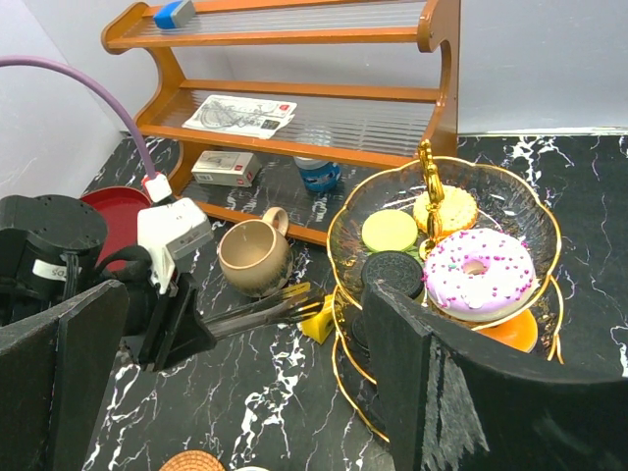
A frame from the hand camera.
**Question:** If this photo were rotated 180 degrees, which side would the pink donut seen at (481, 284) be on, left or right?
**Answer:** left

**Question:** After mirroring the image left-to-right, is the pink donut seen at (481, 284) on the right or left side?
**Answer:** left

